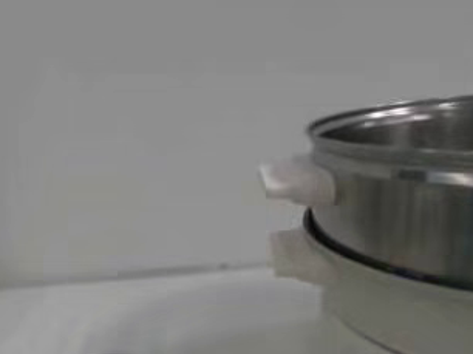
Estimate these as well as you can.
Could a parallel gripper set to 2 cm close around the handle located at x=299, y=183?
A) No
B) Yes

A

